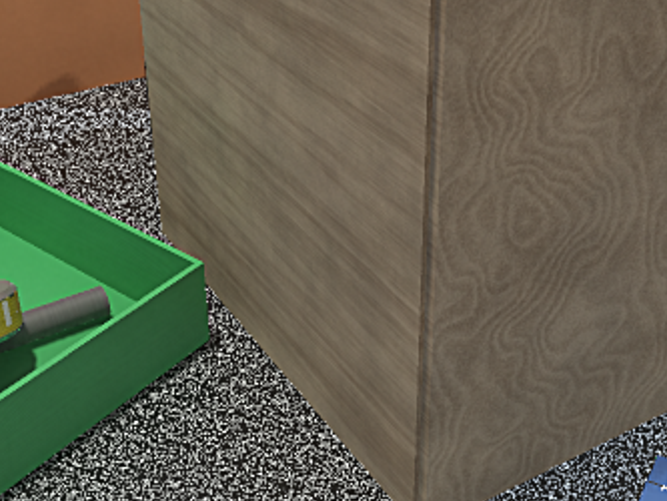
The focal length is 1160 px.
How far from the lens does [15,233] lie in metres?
1.052

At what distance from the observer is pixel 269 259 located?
2.815ft

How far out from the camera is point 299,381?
0.880 metres

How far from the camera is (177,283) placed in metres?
0.877
